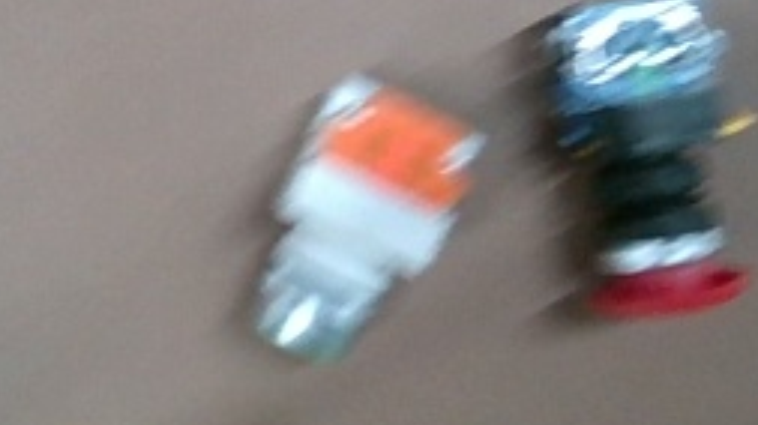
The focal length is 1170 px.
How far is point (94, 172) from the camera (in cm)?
29.5
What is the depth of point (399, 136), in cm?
27.3
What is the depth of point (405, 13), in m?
0.301
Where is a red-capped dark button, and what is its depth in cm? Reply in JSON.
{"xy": [708, 282], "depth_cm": 28.1}
